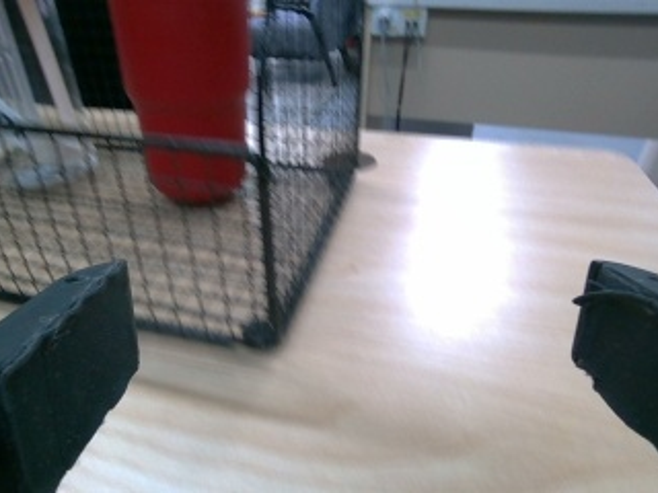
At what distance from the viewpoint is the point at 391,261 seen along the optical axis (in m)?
0.277

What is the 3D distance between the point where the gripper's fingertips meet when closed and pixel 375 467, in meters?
0.091

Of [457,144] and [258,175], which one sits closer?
[258,175]

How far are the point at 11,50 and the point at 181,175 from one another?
13.9 cm

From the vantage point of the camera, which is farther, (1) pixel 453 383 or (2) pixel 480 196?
(2) pixel 480 196

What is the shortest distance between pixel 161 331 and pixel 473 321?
0.516 ft

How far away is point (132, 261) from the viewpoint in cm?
27.0

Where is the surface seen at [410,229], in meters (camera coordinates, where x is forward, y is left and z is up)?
(0.311, -0.056, 0.012)

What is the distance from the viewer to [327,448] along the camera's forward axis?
170 millimetres

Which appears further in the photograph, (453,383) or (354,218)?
(354,218)

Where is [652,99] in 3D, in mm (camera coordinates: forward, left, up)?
(1383, -986, 448)

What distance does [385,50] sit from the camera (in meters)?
1.448

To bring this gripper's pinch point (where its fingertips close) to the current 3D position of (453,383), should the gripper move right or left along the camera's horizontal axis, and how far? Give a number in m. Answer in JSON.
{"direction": "right", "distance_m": 0.050}

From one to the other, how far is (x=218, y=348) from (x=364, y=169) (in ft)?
0.761

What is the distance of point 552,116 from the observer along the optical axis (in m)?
1.463

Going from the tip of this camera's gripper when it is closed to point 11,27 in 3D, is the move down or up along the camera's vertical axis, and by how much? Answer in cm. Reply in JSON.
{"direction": "up", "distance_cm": 15.3}

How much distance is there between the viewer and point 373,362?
0.207m

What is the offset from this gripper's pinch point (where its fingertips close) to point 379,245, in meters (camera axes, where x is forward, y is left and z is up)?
(0.180, -0.027, 0.009)

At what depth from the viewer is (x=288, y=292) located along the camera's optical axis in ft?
0.756

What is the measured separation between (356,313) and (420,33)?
1382 mm

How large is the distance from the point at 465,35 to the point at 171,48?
135.4 centimetres

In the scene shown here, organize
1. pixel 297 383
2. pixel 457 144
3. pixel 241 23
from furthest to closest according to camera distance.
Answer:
pixel 457 144 > pixel 241 23 > pixel 297 383

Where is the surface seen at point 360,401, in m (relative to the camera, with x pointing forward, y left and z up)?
(0.189, -0.013, -0.066)

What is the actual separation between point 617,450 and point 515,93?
1477 millimetres

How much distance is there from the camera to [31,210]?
1.063 ft

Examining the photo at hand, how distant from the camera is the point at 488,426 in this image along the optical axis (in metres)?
0.181

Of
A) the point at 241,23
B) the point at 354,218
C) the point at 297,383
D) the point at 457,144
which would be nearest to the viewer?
the point at 297,383
